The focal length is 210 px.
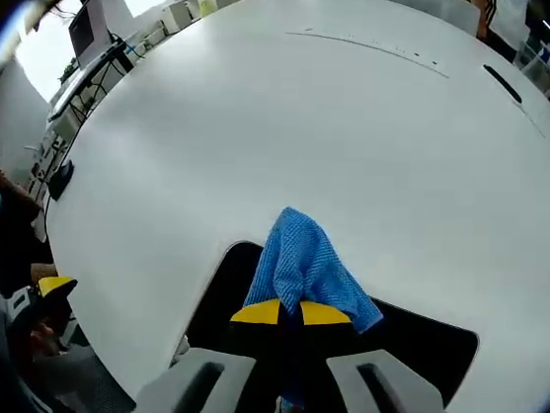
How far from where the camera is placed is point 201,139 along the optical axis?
0.211 meters

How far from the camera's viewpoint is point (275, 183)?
17.4cm

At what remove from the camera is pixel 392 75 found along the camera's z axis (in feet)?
0.690

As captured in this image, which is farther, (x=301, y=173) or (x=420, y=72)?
(x=420, y=72)

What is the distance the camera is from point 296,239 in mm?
120

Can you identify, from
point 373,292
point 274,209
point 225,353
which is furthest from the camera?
point 274,209

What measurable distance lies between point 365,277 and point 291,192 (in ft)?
0.287

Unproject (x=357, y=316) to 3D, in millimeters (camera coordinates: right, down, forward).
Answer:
(50, 66, 105)

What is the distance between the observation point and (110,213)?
0.201 m

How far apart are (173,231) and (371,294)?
17.3cm

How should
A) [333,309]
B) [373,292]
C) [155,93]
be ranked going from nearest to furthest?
[333,309], [373,292], [155,93]

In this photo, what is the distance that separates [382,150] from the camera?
0.168m

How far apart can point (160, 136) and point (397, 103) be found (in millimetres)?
296

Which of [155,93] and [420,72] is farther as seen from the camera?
[155,93]

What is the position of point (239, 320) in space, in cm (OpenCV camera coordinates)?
(-1.6, 5.1, 8.2)

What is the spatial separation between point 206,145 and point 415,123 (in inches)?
8.95

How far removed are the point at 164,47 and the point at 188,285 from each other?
0.679 meters

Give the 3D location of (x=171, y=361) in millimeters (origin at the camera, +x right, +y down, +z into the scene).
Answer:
(-91, 134, 127)

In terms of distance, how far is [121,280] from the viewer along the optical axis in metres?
0.165

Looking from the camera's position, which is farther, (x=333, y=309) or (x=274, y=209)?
(x=274, y=209)

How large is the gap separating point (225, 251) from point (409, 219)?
14.6 centimetres

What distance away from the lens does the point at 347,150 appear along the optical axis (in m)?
0.174

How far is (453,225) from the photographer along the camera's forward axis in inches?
5.08
